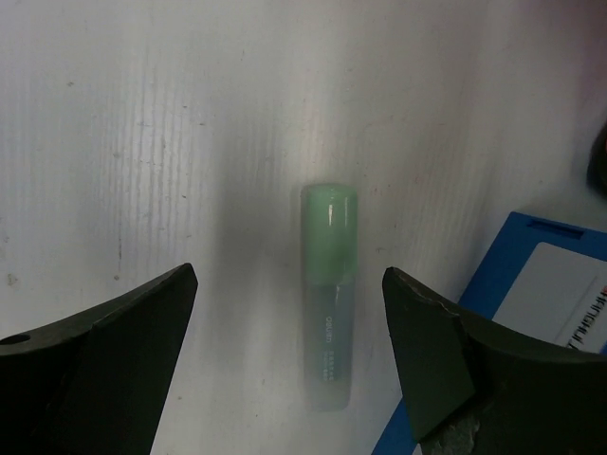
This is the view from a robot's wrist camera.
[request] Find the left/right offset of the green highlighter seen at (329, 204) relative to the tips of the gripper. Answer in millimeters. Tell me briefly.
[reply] Something like 18 mm right.
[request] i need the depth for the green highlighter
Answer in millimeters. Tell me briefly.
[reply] The camera is 168 mm from the green highlighter.
